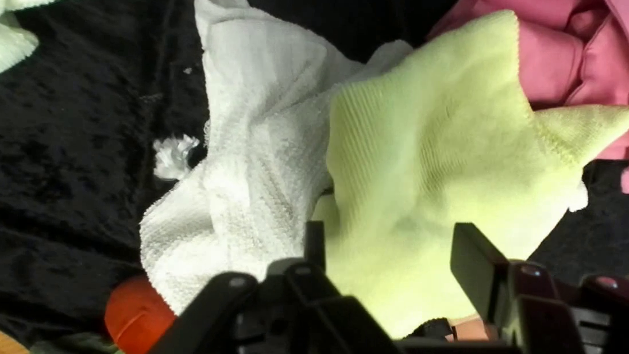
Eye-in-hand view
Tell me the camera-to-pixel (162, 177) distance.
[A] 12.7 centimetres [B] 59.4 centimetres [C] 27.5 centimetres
C
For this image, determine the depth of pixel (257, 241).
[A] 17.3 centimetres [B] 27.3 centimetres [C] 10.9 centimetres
B
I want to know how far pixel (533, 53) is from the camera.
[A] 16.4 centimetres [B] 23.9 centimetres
B
